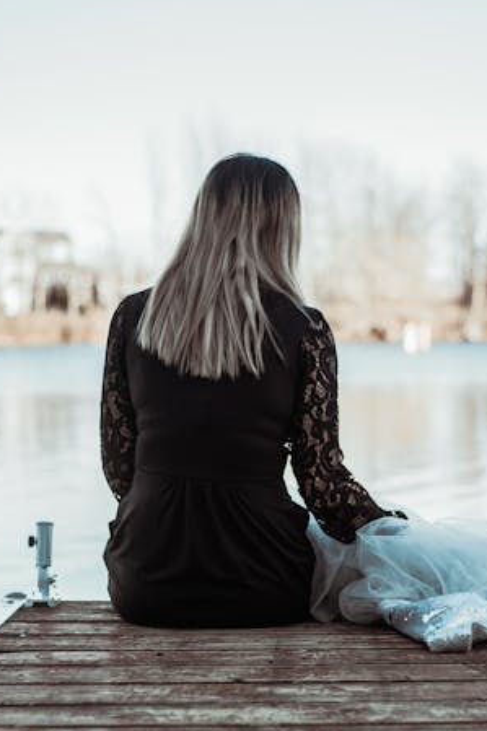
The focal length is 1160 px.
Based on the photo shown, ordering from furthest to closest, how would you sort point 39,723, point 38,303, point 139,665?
point 38,303, point 139,665, point 39,723

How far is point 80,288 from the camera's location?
43.8m

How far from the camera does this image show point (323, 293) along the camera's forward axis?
148ft

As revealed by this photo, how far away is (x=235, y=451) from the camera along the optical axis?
3.03 m

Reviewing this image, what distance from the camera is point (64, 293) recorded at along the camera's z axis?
1736 inches

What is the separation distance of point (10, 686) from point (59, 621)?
67 cm

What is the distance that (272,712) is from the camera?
237 centimetres

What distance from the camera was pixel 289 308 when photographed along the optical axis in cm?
307

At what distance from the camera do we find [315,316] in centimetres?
311

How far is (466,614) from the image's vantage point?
3001 mm

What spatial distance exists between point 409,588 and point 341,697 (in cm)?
75

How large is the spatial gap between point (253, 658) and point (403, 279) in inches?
1753

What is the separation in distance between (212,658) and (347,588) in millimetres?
519

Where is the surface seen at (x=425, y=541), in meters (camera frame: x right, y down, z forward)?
(0.51, 0.49, 3.23)

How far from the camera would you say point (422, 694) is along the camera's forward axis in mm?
2501

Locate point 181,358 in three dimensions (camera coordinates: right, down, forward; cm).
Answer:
(-16, -2, 302)

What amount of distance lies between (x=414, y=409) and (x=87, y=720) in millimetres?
18134

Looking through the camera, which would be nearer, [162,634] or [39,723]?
[39,723]

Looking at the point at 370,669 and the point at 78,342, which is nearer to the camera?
the point at 370,669

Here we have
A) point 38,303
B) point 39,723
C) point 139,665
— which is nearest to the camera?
point 39,723

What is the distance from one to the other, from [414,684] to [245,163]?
1.39 metres

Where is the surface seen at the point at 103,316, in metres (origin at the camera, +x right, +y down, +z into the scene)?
(-5.02, -1.73, 42.40)

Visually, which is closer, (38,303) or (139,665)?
(139,665)
